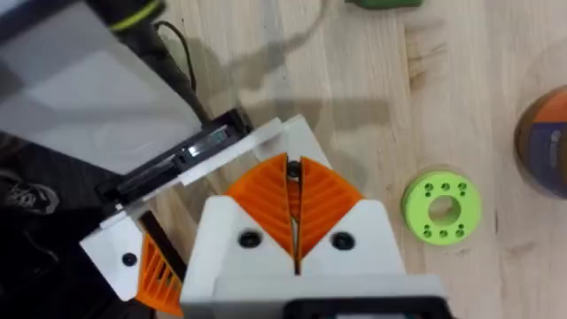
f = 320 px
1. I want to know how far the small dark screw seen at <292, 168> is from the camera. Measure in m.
Somewhere near 0.183 metres.
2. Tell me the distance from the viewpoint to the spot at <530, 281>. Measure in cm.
Somewhere near 42.2 centimetres.
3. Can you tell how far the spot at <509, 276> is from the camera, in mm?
The camera is 421 millimetres from the spot at <509, 276>.
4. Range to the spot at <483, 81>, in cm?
Around 38.2 centimetres.
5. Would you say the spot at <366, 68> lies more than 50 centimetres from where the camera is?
No.
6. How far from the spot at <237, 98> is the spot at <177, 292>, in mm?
Just about 229 millimetres.
